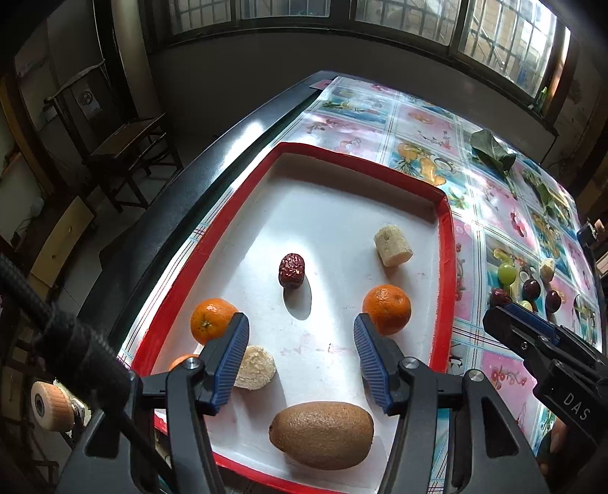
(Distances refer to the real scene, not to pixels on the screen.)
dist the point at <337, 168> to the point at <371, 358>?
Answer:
0.214 meters.
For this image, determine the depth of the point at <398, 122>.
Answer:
0.356 meters.
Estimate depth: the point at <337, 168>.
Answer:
0.248 meters.
